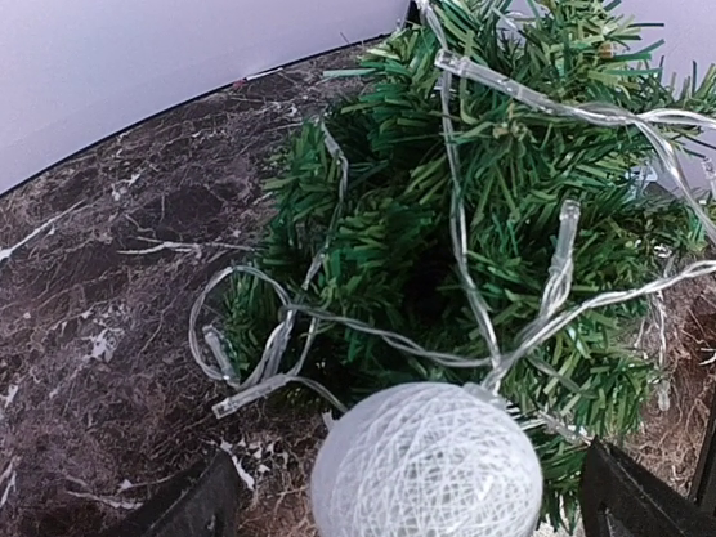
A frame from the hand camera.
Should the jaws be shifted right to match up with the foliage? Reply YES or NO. NO
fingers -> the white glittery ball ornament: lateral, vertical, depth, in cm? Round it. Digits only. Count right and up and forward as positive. (+0, +2, -1)
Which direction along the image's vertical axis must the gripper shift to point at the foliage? up
